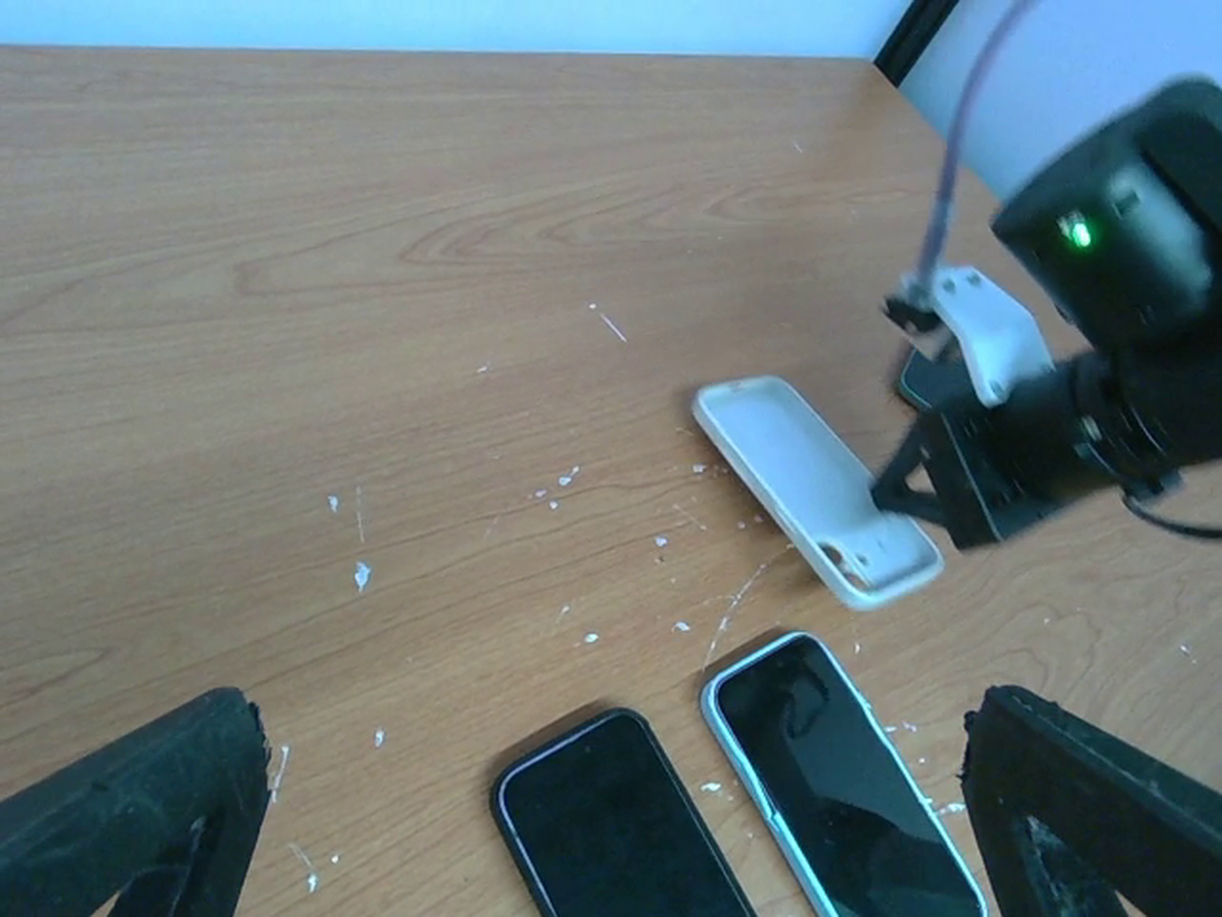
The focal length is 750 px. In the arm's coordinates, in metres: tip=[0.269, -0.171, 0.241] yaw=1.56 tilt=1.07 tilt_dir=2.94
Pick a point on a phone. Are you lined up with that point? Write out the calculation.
Phone: at (863, 841)
Going straight down, the gripper lands at: (411, 890)
Error right in the image ≈ 0.195 m
Error up in the image ≈ 0.024 m
Image right, in the arm's axes = (cos(yaw), sin(yaw)) = (cos(1.56), sin(1.56)) = (0.011, 1.000)
Image up, in the arm's axes = (-sin(yaw), cos(yaw)) = (-1.000, 0.011)
Move = error right * image right + error up * image up = 0.195 * (0.011, 1.000) + 0.024 * (-1.000, 0.011) = (-0.022, 0.195) m
Target = tip + move = (0.269, -0.171) + (-0.022, 0.195) = (0.247, 0.024) m
Distance to move = sqrt((-0.022)^2 + 0.195^2) = 0.196 m
Lined up (within 0.02 m)? 0.196 >= 0.02, so no
